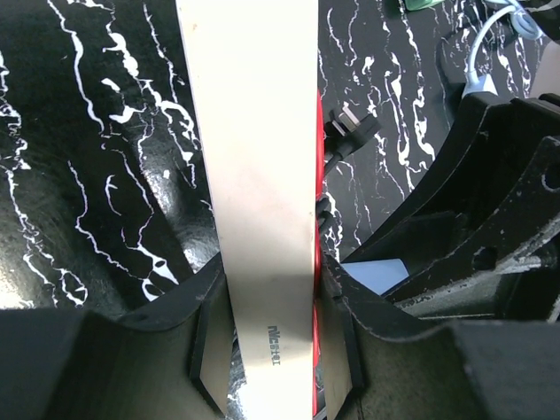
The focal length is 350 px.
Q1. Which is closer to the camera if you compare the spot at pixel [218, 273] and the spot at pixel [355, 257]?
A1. spot at pixel [218, 273]

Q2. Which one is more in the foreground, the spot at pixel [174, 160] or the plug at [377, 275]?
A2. plug at [377, 275]

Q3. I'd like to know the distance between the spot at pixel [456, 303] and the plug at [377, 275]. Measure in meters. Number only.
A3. 0.034

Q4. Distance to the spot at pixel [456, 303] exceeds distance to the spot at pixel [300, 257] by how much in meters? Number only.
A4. 0.029

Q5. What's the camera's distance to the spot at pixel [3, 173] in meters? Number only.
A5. 0.201

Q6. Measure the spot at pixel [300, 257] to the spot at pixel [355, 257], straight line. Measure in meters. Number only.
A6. 0.075

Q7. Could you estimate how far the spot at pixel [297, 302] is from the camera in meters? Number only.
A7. 0.116

